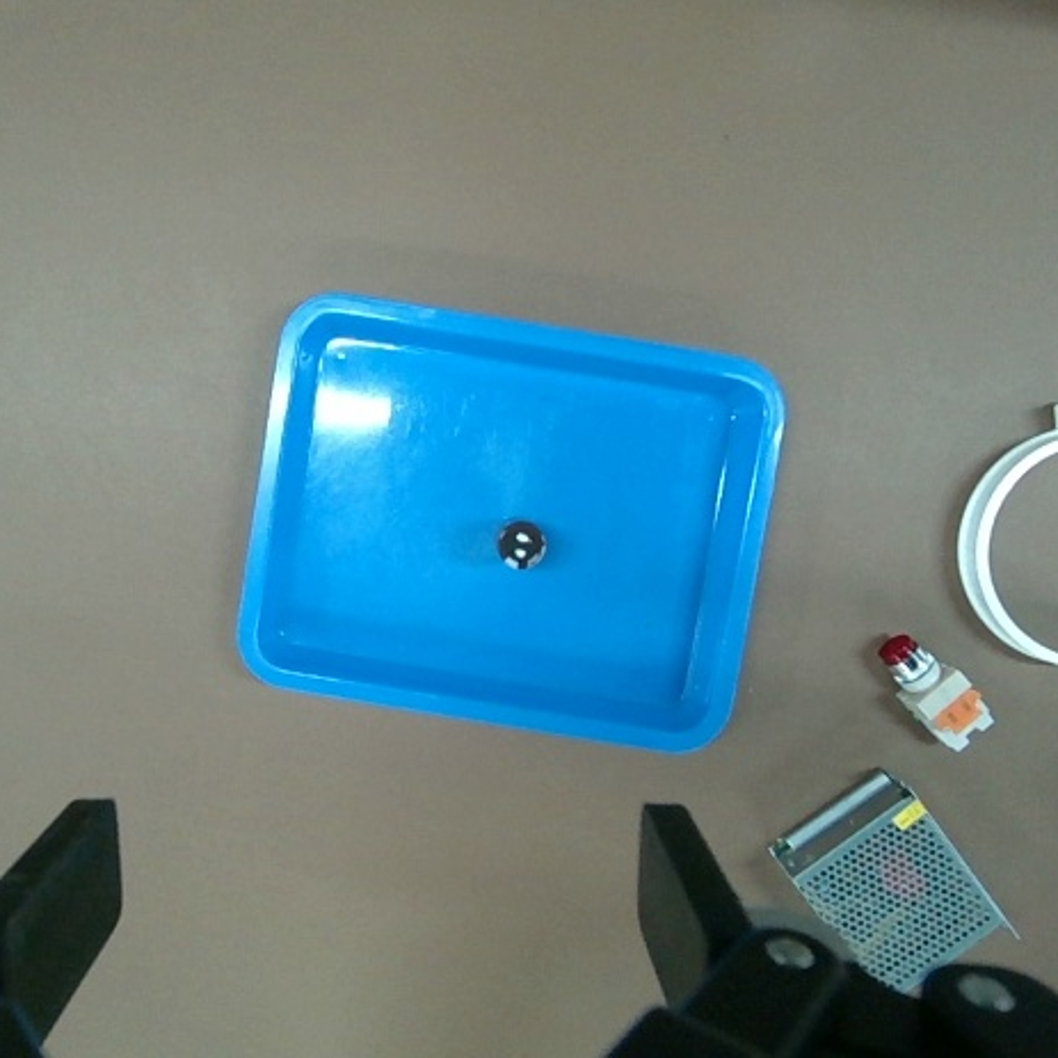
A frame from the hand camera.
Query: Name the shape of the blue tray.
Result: Rectangle with rounded corners
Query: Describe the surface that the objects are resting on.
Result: The objects rest on a plain, flat brownish-grey surface.
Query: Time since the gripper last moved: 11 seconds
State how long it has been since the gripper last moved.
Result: 11 seconds
Query: Hey, how wide's the blue tray at <286, 419>? Tell me briefly.
Result: Maybe 33.5 centimetres.
Query: What's the distance from my viewpoint to the item at <522, 547>? Answer in a sentence.
Result: That's 55.9 centimetres.
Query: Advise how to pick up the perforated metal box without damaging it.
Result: Grip its solid edges gently
